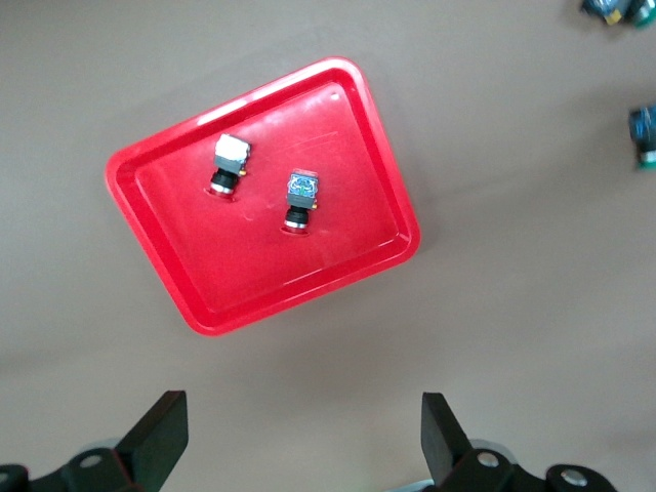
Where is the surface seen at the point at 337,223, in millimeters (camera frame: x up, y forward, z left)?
(35, 529, -9)

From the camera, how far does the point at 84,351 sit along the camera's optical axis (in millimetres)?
568

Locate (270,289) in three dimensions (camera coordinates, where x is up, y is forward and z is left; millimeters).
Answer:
(-54, 552, 85)

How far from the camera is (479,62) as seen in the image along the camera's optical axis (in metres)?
0.479

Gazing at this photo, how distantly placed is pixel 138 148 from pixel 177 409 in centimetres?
40.4

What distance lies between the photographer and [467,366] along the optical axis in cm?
60.1

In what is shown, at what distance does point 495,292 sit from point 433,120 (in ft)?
0.847

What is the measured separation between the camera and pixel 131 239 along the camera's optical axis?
524mm

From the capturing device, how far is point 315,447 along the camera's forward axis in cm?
63.3

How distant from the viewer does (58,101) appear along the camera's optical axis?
472mm

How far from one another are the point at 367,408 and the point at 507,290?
27.6cm

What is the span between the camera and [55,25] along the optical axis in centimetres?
44.9

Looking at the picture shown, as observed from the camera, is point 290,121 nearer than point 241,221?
Yes

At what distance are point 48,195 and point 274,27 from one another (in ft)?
1.158

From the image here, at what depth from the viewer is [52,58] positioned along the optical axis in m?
0.458

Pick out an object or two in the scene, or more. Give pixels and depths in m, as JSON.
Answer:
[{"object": "red tray", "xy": [338, 267], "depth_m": 0.542}]

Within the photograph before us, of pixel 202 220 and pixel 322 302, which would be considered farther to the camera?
pixel 322 302

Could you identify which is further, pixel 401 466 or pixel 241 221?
pixel 401 466
